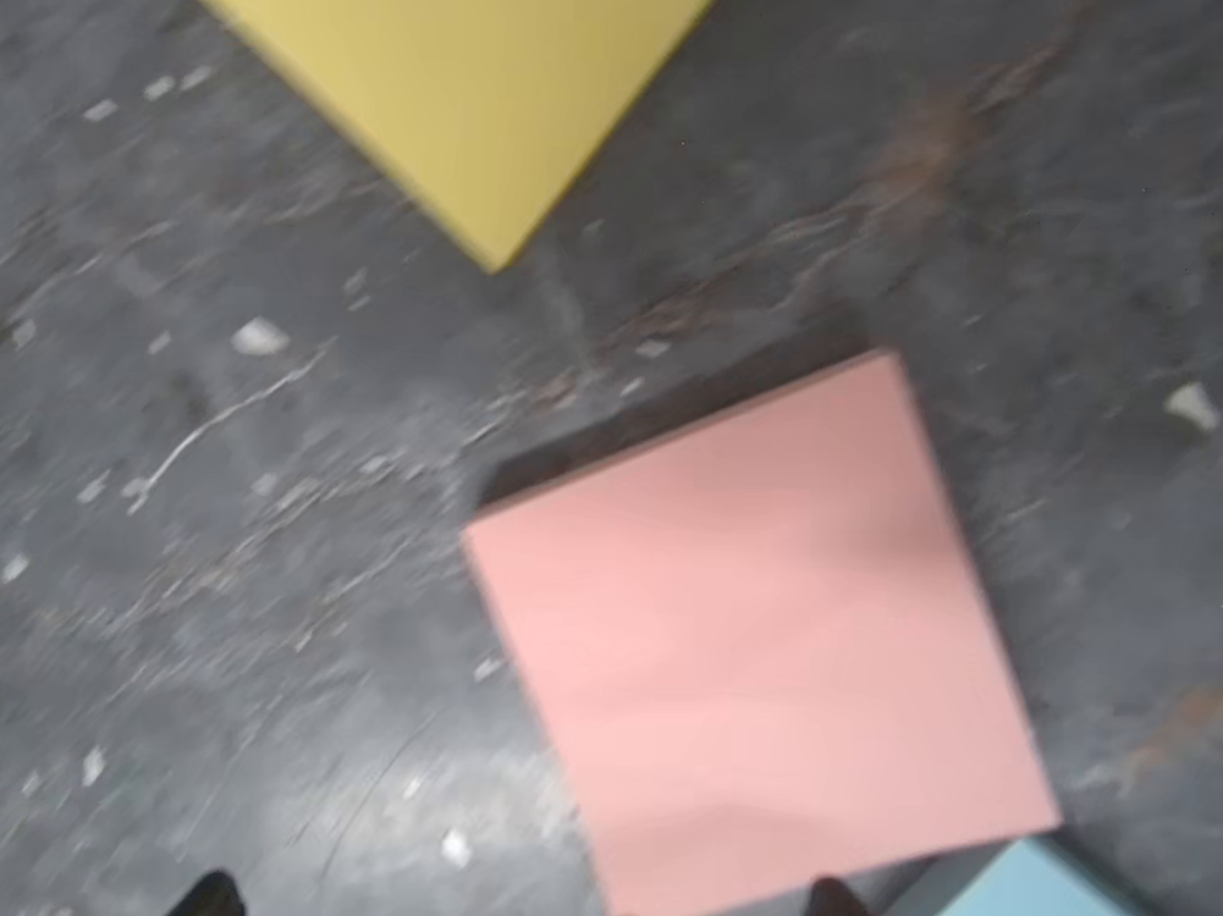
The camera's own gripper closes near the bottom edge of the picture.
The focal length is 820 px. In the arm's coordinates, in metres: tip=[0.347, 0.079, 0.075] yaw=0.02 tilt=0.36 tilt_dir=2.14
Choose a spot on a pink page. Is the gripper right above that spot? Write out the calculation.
Pink page: pixel (734, 597)
Spot straight below the gripper: (603, 672)
Offset right in the image ≈ 0.024 m
Offset up in the image ≈ 0.017 m
Image right, in the arm's axes = (cos(yaw), sin(yaw)) = (cos(0.02), sin(0.02)) = (1.000, 0.020)
Image up, in the arm's axes = (-sin(yaw), cos(yaw)) = (-0.020, 1.000)
Move = offset right × image right + offset up × image up = 0.024 × (1.000, 0.020) + 0.017 × (-0.020, 1.000) = (0.024, 0.017) m
New position = tip + move = (0.347, 0.079) + (0.024, 0.017) = (0.371, 0.096) m
Distance to move = √(0.024² + 0.017²) = 0.029 m
Lined up (within 0.02 m)? 0.029 ≥ 0.02, so no
